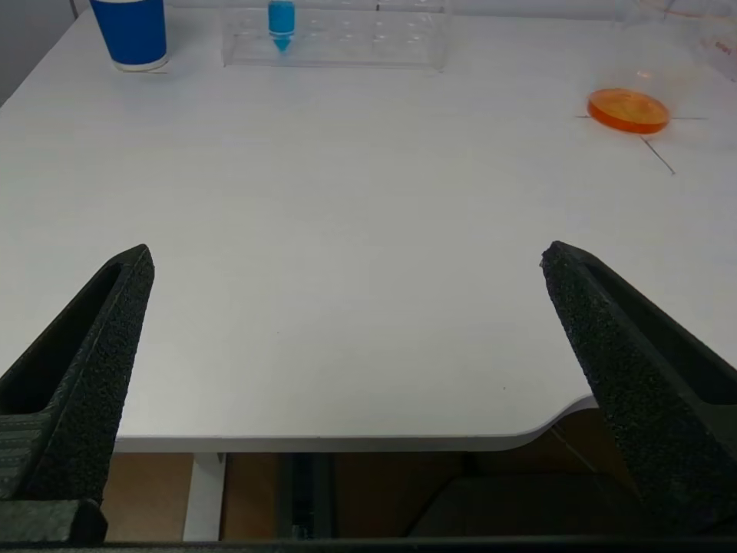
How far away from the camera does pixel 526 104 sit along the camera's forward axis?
510 millimetres

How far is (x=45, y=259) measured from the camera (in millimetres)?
305

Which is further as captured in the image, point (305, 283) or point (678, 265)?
point (678, 265)

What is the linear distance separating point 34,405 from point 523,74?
1.913ft

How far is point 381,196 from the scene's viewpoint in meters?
0.385

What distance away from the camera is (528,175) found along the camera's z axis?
423 mm

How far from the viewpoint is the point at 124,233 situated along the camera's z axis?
330mm

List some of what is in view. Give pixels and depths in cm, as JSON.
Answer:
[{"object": "blue tube", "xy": [282, 23], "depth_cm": 51.2}]

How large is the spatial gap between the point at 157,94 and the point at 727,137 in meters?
0.543

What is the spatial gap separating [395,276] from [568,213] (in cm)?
15.6

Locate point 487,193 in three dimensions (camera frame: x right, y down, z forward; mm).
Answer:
(92, -65, 401)

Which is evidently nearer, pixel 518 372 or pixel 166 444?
pixel 166 444

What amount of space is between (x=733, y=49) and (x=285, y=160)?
551 millimetres

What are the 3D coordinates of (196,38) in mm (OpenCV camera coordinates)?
(-201, -279, 558)

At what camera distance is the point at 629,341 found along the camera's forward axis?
0.305 ft

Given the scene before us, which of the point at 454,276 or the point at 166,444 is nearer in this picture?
the point at 166,444

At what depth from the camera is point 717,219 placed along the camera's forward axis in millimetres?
406

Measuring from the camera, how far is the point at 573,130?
481 mm
